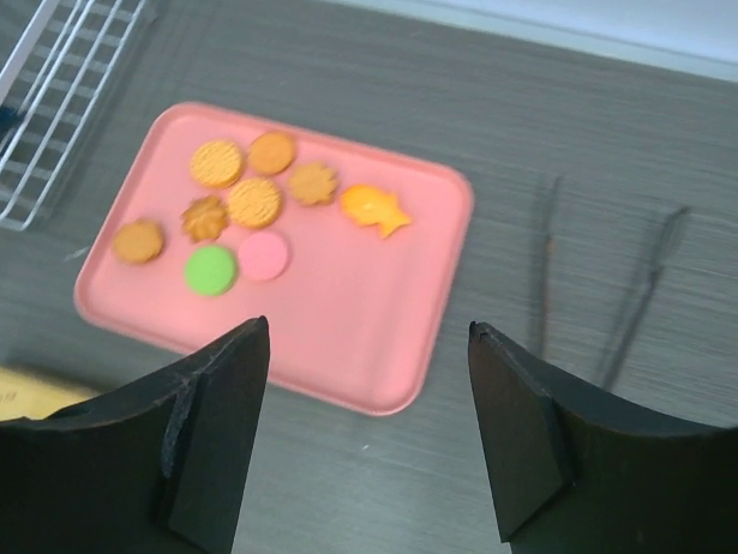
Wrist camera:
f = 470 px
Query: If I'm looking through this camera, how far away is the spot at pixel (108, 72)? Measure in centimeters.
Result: It's about 46.7 cm away.
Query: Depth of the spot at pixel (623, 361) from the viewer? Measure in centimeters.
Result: It's 37.3 cm away.
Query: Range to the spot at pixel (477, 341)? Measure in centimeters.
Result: About 13.6 cm from the camera.
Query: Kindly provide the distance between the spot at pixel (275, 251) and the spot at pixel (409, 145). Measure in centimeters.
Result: They're about 15.7 cm apart.
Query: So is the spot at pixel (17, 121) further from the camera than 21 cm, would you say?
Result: Yes
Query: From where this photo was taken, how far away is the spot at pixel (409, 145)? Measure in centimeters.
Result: 43.4 cm from the camera.
